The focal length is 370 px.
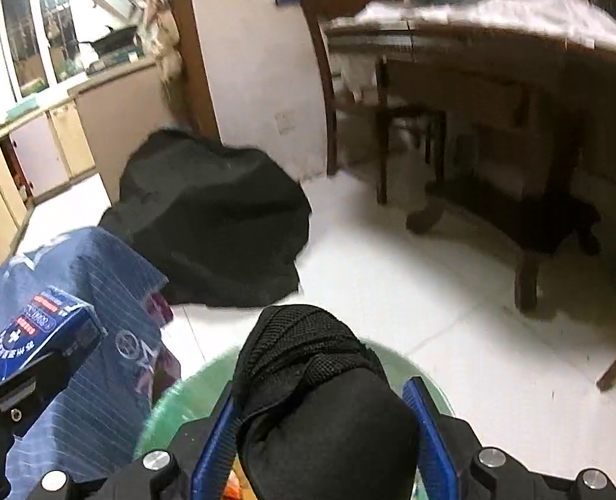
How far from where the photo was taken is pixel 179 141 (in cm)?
142.2

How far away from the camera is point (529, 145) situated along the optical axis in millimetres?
846

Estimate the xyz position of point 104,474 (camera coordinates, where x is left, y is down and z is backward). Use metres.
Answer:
(0.189, 0.193, -0.244)

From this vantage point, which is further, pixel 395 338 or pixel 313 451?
pixel 395 338

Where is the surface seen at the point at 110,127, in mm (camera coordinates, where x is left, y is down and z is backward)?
(917, -600, -1461)

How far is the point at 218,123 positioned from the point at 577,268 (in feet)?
4.86

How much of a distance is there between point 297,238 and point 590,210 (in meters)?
1.05

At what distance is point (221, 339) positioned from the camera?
3.252ft

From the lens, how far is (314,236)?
135.4 cm

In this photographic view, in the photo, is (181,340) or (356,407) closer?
(356,407)

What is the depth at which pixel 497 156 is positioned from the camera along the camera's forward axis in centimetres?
98.4

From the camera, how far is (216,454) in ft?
0.26

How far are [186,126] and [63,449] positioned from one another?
63.00 inches

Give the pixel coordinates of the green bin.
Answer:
(180, 414)

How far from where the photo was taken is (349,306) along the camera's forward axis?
1.03 meters

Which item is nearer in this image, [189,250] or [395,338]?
[395,338]

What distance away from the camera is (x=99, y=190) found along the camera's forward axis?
238.6cm

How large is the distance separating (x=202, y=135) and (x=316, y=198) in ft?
1.92
